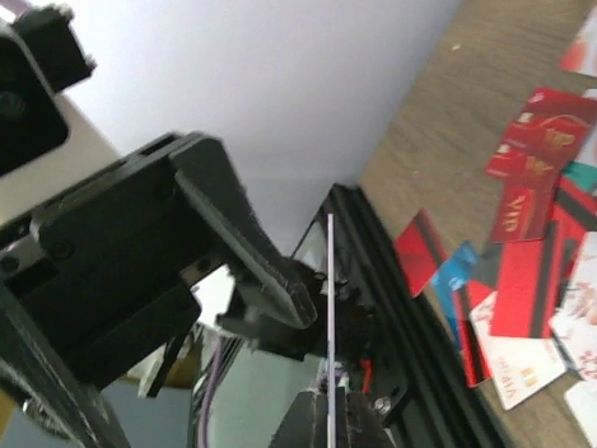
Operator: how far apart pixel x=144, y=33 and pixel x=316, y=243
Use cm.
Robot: 35.7 cm
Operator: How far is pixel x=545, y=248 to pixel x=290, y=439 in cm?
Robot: 32.4 cm
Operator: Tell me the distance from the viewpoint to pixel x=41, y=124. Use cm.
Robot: 16.4 cm
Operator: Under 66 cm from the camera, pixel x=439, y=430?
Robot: yes
